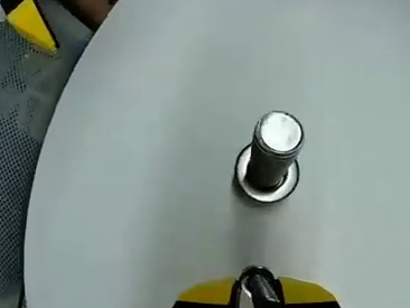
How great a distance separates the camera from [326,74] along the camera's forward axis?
0.167m

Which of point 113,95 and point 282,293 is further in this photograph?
point 113,95

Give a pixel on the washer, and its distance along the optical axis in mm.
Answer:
[259, 282], 111 mm

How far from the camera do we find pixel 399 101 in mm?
151

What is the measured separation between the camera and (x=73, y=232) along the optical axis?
14.8 cm

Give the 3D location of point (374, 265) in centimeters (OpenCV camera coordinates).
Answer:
(11.0, 7.3, 11.3)

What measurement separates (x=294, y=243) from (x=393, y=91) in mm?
162

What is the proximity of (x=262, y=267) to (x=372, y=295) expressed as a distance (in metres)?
0.083

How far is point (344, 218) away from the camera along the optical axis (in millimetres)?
128

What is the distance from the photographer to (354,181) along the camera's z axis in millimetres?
135

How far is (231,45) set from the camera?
0.187 m

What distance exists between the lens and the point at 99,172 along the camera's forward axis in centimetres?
16.1

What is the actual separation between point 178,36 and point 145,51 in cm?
3.3

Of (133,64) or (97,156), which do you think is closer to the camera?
(97,156)

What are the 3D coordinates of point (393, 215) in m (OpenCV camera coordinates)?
(0.130, 0.041, 0.122)

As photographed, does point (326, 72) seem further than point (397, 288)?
Yes

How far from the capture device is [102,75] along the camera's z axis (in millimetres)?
195

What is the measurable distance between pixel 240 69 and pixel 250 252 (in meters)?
0.134
